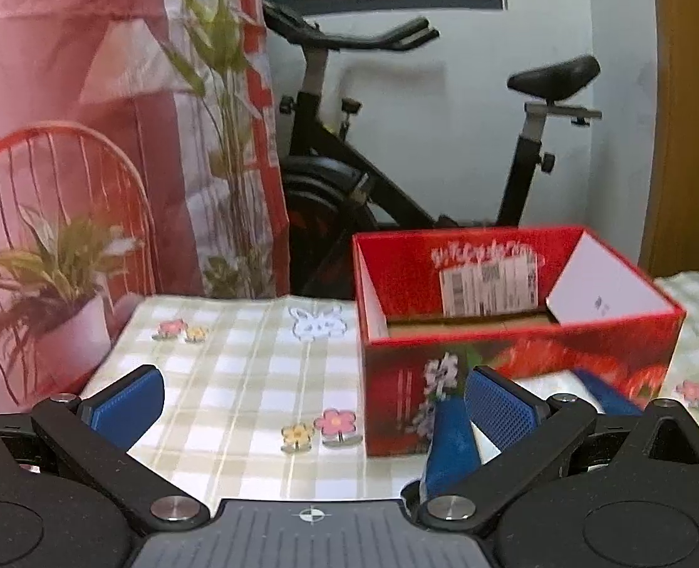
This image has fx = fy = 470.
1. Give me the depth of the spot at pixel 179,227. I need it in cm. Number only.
78.5
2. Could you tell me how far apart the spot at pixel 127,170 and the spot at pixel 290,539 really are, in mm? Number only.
687
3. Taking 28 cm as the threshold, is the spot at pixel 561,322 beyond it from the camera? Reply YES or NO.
YES
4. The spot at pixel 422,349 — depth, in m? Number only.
0.356
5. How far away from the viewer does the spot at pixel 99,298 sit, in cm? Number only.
59.6
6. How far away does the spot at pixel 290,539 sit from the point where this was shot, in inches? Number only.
2.2
